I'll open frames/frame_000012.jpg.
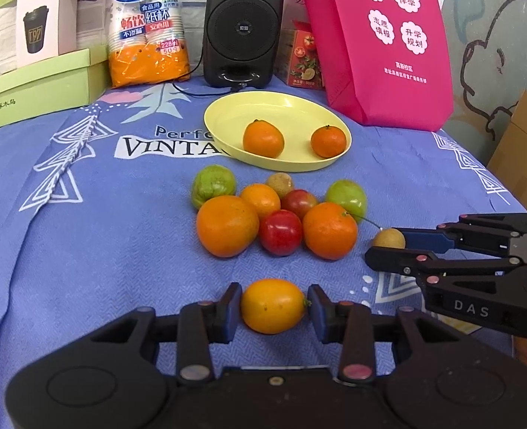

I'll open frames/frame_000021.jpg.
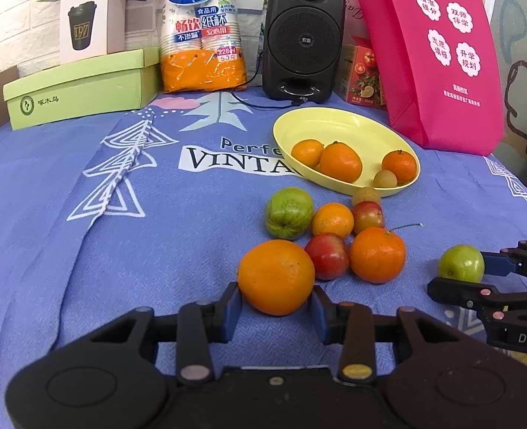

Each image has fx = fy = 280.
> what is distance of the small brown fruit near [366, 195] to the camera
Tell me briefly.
23 cm.
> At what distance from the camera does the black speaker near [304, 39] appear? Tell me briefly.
37 cm.
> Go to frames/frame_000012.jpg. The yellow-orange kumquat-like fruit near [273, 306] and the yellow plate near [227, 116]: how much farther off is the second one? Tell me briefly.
22 cm farther.
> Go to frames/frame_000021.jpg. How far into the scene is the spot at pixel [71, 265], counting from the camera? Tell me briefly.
Roughly 16 cm.
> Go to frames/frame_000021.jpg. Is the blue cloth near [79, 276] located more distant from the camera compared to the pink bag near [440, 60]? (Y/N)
N
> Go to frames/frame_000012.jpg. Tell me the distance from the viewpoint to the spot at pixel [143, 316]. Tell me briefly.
I'd estimate 9 cm.
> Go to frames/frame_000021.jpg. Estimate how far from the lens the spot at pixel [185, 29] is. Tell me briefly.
37 cm or so.
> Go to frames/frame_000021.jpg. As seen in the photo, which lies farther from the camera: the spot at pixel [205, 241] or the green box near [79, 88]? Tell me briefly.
The green box near [79, 88].
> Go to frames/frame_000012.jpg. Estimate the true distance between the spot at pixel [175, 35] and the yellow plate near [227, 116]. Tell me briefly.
About 22 cm.
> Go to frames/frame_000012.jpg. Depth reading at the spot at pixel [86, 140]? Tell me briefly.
The camera is 28 cm from the spot at pixel [86, 140].
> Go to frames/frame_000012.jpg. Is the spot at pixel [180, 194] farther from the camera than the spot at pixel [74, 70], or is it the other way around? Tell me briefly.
The spot at pixel [74, 70] is more distant.
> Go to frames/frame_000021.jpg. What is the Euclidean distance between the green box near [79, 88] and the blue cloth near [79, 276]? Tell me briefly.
Somewhere around 33 cm.
